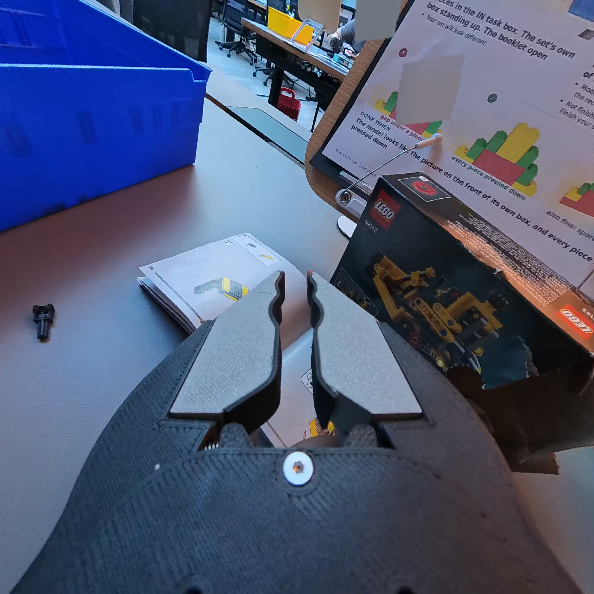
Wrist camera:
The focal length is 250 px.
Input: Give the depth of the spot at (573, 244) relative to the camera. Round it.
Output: 0.20 metres
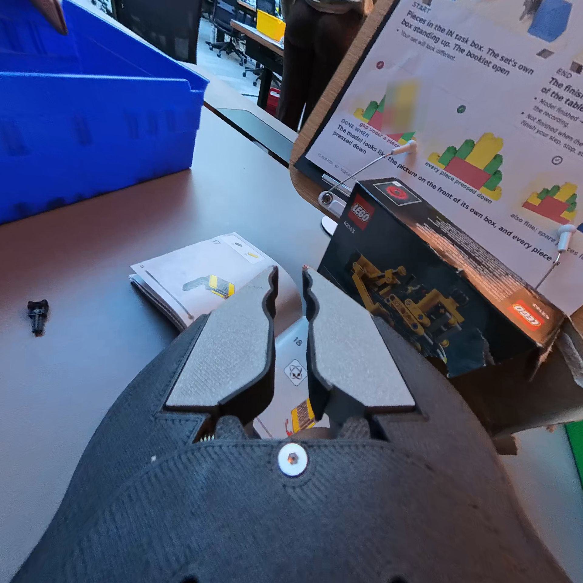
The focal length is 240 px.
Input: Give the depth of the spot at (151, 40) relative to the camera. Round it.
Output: 1.07 metres
